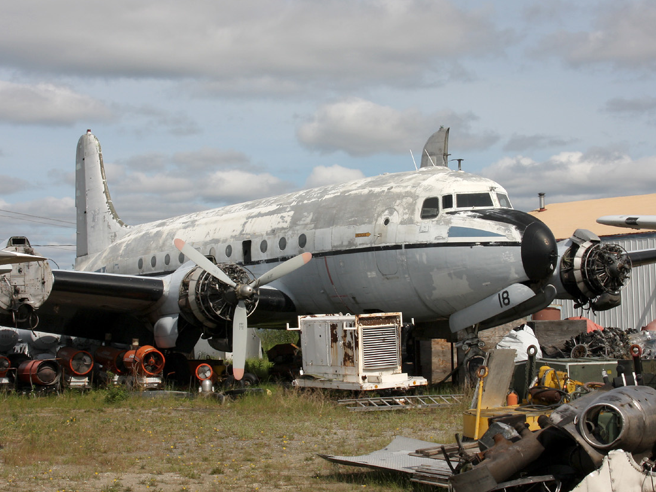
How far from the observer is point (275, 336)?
121ft

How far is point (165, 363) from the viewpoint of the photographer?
1764 cm

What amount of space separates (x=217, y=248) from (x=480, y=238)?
7.10 metres

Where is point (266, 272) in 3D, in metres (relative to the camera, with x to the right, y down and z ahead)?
(-1.29, 0.56, 16.59)

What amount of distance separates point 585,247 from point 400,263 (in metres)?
3.52

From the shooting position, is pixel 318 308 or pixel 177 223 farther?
pixel 177 223

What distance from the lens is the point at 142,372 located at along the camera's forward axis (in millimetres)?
16033

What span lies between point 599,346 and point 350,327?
6.73 metres

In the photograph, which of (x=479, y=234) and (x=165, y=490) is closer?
(x=165, y=490)

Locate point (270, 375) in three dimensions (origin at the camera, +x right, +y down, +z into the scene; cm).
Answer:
(-142, 321, 1967)

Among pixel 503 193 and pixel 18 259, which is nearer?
pixel 18 259

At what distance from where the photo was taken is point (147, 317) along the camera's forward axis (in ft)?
55.7

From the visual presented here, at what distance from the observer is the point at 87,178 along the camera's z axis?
83.4ft

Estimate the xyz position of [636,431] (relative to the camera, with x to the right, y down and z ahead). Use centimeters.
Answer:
(182, 110, 466)

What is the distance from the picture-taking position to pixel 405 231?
1471 cm

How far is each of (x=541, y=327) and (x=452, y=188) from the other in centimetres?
693

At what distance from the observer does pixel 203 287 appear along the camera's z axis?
15.2m

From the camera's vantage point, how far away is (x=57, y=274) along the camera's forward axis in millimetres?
15255

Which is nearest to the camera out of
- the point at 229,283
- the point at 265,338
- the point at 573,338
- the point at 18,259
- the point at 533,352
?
the point at 18,259

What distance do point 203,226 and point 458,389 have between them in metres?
7.81

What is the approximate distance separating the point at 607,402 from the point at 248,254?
1344 cm

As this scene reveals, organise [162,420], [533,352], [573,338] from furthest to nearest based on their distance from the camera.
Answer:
[573,338] > [162,420] > [533,352]

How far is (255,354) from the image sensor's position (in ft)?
66.7
